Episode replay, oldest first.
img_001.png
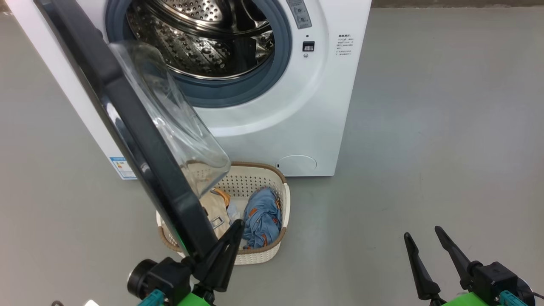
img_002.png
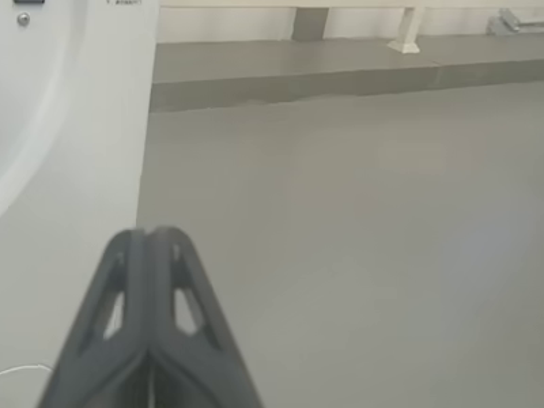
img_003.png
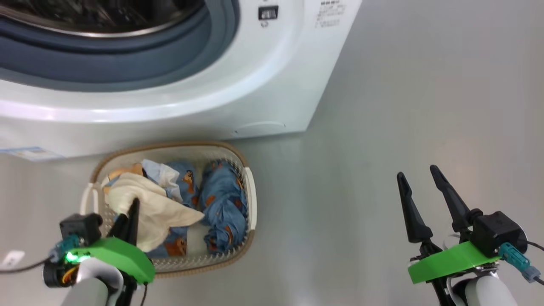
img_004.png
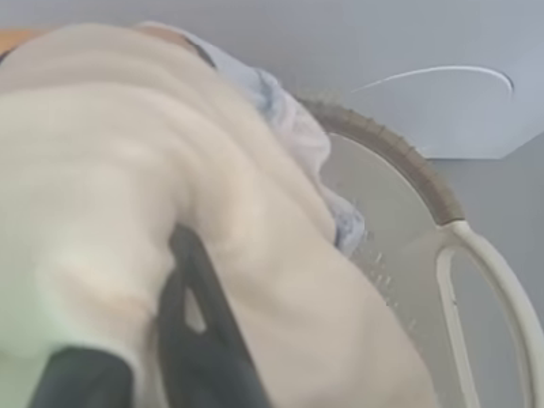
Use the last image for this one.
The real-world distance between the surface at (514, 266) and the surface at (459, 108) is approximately one hundred twenty-three millimetres.
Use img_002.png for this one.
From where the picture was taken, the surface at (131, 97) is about four hundred eighty-three millimetres away.
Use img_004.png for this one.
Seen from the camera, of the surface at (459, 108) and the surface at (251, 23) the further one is the surface at (459, 108).
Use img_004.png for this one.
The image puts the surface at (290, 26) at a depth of two hundred eighty-two millimetres.
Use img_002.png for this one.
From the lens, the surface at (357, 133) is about one thousand four hundred fifty-three millimetres away.
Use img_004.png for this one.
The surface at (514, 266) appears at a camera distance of four hundred fifty-two millimetres.
